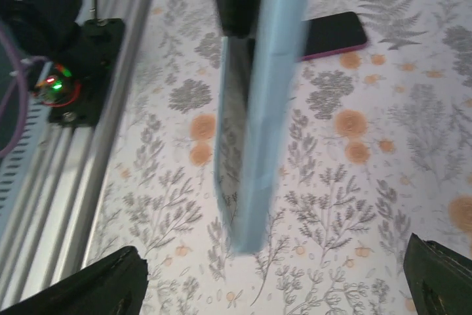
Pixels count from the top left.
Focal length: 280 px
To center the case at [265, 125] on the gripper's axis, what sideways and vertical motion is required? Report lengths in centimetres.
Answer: It's 0.5 centimetres to the left and 4.3 centimetres up in the gripper's frame.
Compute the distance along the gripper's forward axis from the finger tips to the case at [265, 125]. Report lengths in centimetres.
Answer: Around 1.4 centimetres to go.
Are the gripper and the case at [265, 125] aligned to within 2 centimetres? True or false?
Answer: False
